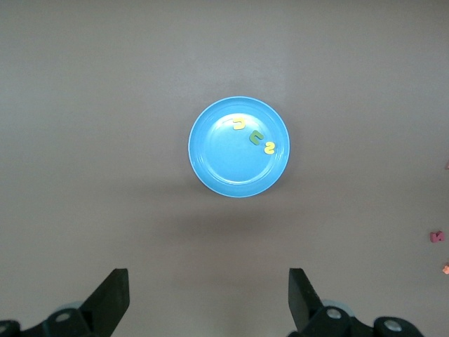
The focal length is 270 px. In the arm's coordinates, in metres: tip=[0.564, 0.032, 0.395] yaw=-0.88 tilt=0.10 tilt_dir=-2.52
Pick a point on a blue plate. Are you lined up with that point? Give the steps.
Blue plate: at (223, 163)
Where the gripper would land: (222, 165)
Error right in the picture ≈ 0.002 m
Error up in the picture ≈ 0.005 m
Picture right, in the arm's axes = (cos(yaw), sin(yaw)) = (cos(-0.88), sin(-0.88)) = (0.637, -0.771)
Picture up, in the arm's axes = (-sin(yaw), cos(yaw)) = (0.771, 0.637)
Move = error right × picture right + error up × picture up = 0.002 × (0.637, -0.771) + 0.005 × (0.771, 0.637) = (0.005, 0.002) m
Goal = tip + move = (0.564, 0.032) + (0.005, 0.002) = (0.569, 0.034) m
Distance to move = √(0.005² + 0.002²) = 0.005 m
Lined up (within 0.02 m)? 0.005 < 0.02, so yes
